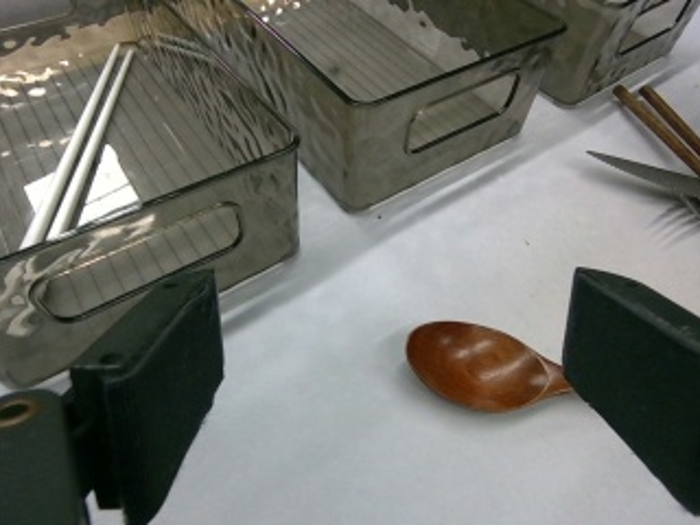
Lengthwise, the brown wooden spoon at (471, 362) comes in at around 7.4 cm.
From the camera's viewpoint, the farther of the brown wooden spoon at (471, 362) and the thin white plastic chopstick at (42, 219) is the thin white plastic chopstick.
Measured across, the brown wooden spoon at (471, 362) comes to 3.6 cm.
